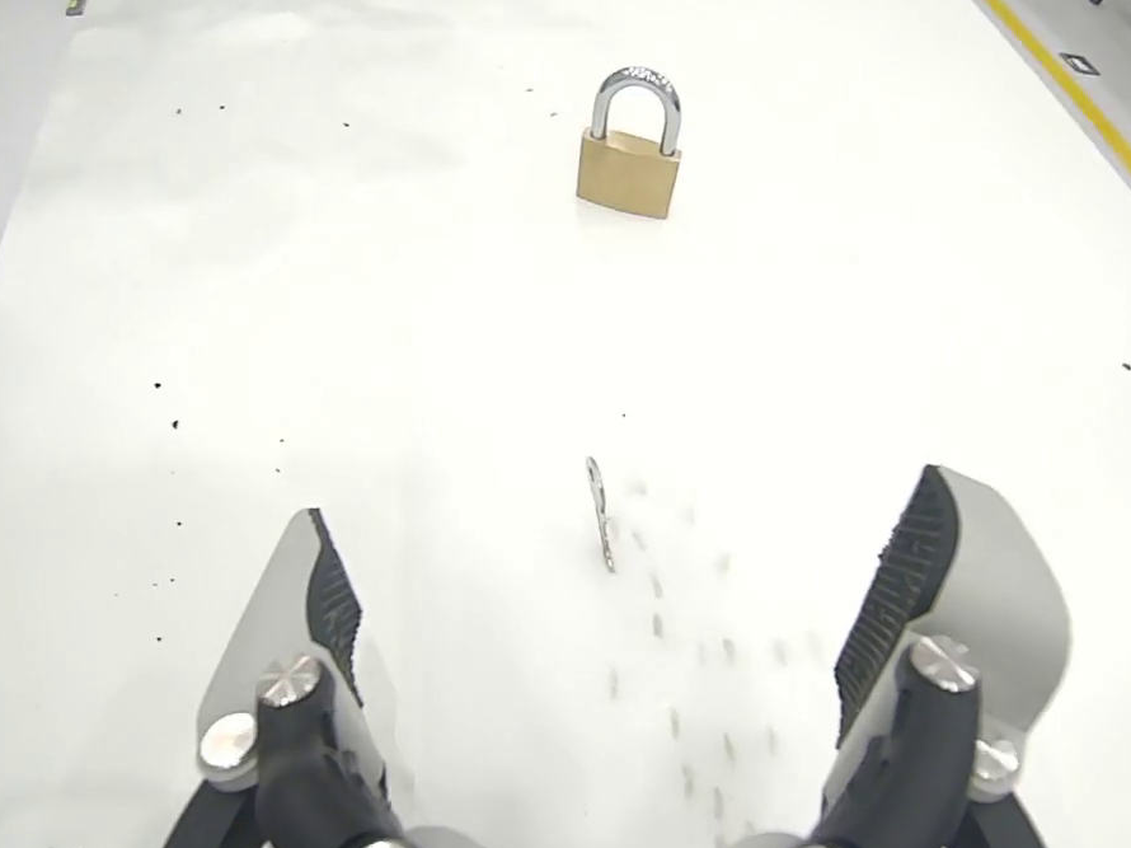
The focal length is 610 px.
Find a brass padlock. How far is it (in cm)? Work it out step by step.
Position in the image: (628, 174)
Edges: (589, 129), (678, 149)
Size in the image = sqrt((678 - 589)^2 + (149 - 129)^2) = 91 px
Real size: about 3.9 cm
Depth = focal length * real size / size in the image = 610 * 3.9 / 91 = 26.1 cm
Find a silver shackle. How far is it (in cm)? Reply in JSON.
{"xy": [633, 76], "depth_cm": 24.0}
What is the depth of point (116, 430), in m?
0.212
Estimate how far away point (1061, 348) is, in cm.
27.0
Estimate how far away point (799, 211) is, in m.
0.293
